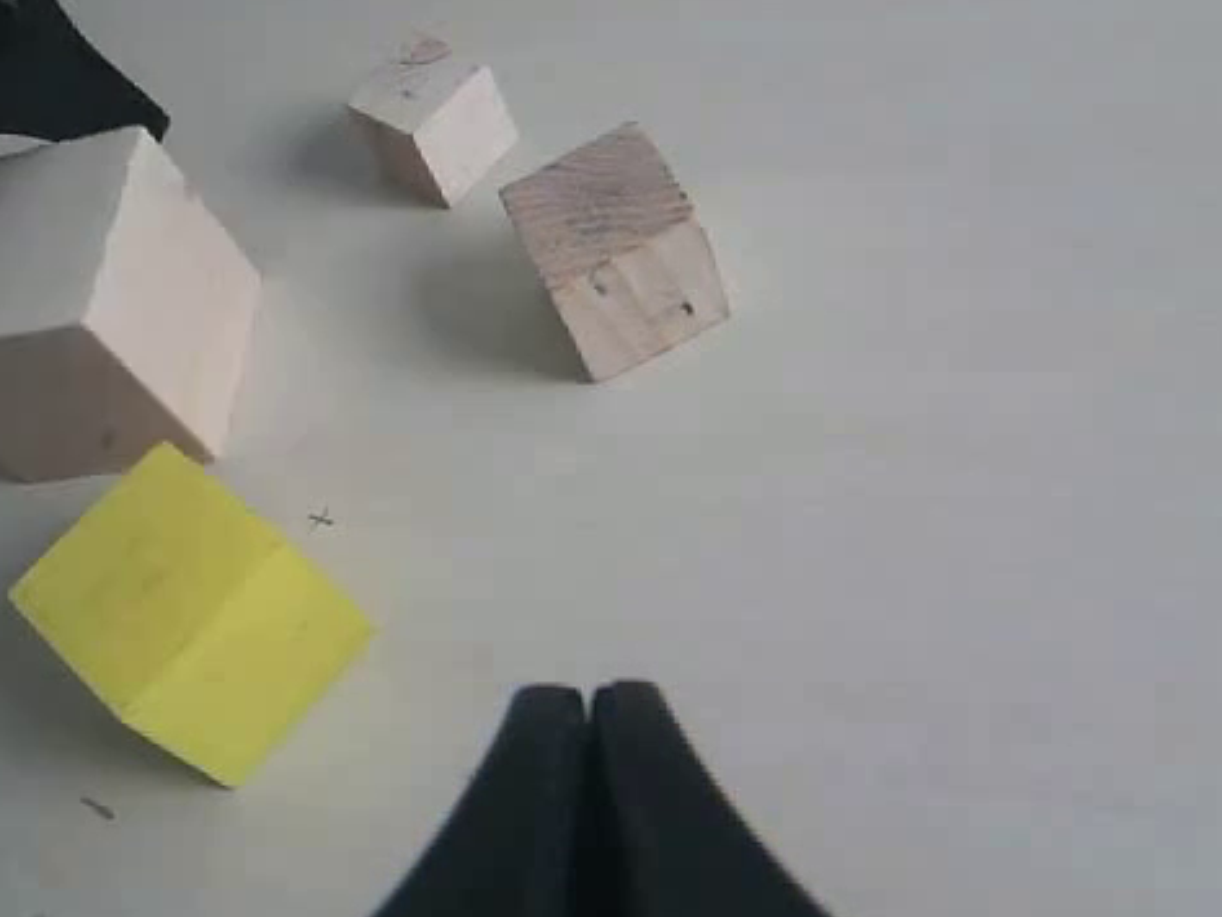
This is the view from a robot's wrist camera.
Prompt: If the yellow cube at (176,603) and the tiny wooden cube at (435,120) swapped places, would the yellow cube at (176,603) end up farther left in the picture?
Response: No

Prompt: Does a push to the left in the image carry the yellow cube at (176,603) away from or toward the tiny wooden cube at (435,120)?
Response: Away from

